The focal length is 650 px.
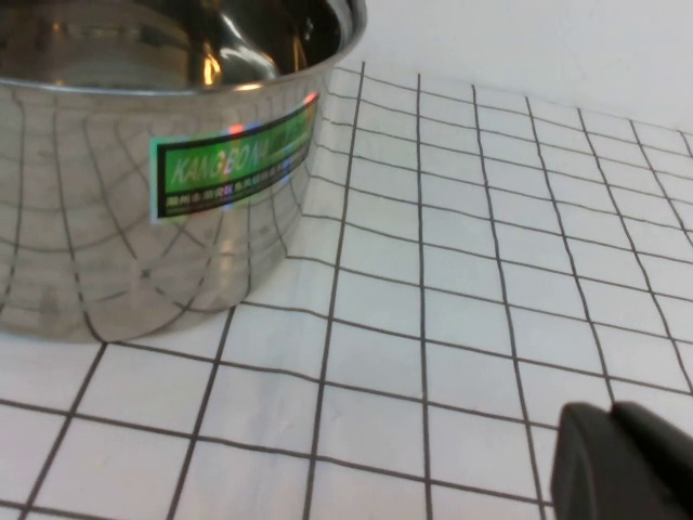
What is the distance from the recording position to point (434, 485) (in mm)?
271

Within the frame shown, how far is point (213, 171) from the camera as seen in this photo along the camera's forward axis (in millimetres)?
246

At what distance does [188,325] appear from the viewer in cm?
30.3

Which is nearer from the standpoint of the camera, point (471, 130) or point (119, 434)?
point (119, 434)

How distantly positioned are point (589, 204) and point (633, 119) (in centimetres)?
16.3

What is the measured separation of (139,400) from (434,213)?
22.3cm

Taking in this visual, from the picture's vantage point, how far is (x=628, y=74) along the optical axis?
1.802 ft

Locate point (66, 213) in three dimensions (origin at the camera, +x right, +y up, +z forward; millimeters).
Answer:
(-97, 21, 232)

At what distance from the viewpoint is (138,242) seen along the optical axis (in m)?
0.252

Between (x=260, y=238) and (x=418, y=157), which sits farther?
(x=418, y=157)

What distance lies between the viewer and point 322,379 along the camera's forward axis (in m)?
0.298

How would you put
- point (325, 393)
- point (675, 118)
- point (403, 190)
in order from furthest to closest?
point (675, 118) → point (403, 190) → point (325, 393)

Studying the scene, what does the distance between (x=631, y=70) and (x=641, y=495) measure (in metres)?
0.539

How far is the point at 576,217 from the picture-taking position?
17.81 inches

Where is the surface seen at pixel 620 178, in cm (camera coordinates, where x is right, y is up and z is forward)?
(21.3, 7.4, 50.9)

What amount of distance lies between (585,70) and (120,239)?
0.443m

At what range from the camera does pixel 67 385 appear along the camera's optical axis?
269 mm

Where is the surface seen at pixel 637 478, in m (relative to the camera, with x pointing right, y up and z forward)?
(0.039, -0.027, 0.089)

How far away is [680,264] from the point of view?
1.436 feet

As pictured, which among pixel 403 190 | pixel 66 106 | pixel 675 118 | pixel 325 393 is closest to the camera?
pixel 66 106

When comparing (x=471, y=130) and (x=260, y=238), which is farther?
(x=471, y=130)

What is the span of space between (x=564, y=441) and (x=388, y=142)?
1.235ft

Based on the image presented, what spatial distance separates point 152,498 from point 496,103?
43.4 centimetres
